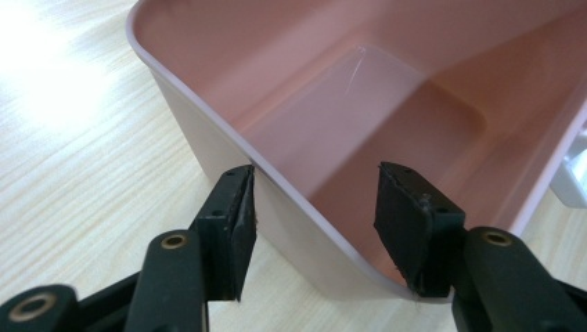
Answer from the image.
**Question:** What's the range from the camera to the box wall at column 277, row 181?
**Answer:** 0.086 m

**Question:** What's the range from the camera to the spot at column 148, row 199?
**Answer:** 0.219 m

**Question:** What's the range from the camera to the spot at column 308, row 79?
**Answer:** 0.265 m

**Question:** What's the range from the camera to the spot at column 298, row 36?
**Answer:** 0.226 m

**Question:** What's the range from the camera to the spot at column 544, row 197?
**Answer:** 0.232 m

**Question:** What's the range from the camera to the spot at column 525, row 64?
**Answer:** 0.215 m

